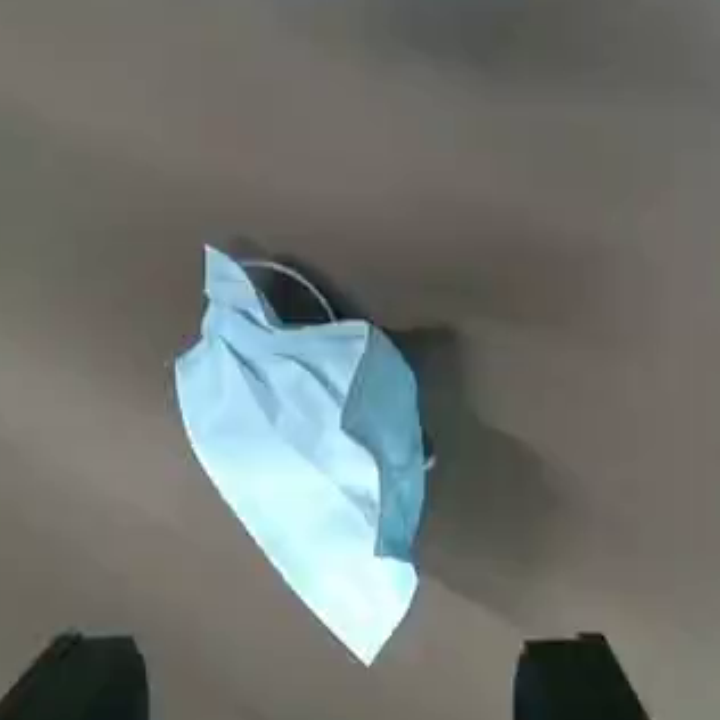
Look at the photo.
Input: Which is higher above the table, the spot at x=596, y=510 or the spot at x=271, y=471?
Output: the spot at x=271, y=471
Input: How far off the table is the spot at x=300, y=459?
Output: 0.018 m
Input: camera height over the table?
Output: 0.287 m
